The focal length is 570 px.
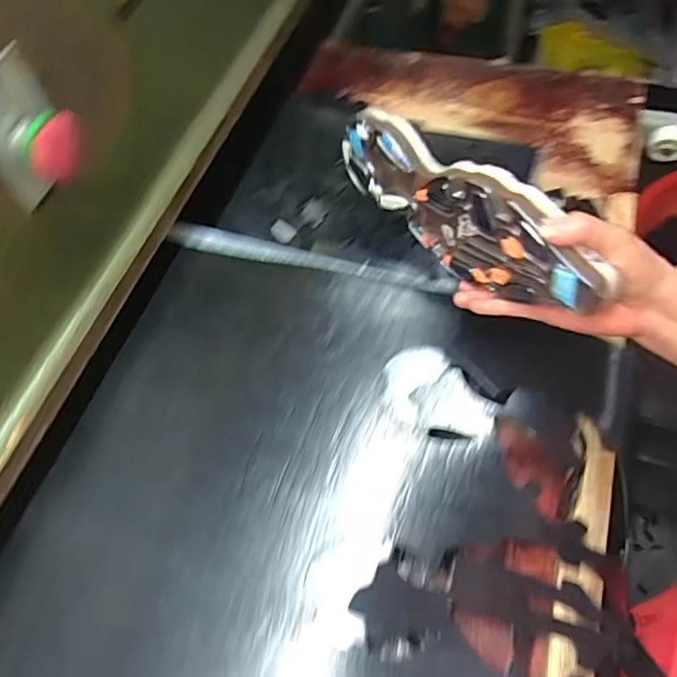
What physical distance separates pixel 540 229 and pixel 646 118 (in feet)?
1.54

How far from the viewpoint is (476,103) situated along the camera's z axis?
0.74m

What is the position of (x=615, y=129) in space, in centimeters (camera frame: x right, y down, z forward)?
(33.9, -25.5, 69.7)

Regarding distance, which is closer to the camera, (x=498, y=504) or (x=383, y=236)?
(x=498, y=504)

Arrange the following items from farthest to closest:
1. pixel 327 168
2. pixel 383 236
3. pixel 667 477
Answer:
1. pixel 667 477
2. pixel 327 168
3. pixel 383 236

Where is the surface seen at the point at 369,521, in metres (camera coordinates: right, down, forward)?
(0.024, 0.140, 0.437)

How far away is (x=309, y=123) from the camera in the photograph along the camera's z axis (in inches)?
28.91

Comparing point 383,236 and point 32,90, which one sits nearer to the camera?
point 32,90

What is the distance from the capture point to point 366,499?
0.45 m

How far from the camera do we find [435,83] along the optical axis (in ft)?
2.53

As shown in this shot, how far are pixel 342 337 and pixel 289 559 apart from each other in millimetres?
192

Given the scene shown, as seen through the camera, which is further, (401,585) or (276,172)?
(276,172)

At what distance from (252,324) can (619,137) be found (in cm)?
50.3

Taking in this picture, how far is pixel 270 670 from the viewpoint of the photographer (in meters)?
0.39

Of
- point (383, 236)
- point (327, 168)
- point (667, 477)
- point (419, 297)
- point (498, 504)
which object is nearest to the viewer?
point (498, 504)

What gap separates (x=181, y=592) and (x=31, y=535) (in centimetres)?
12.4

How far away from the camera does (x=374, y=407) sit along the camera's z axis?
483 millimetres

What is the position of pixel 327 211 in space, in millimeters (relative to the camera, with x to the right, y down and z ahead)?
(-13, -147, 659)

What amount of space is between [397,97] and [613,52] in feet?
3.60

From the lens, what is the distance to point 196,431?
0.47 meters

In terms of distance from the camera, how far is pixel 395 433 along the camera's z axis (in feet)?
1.54

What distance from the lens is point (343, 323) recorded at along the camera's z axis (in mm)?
521

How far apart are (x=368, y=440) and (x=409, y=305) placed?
0.449 ft
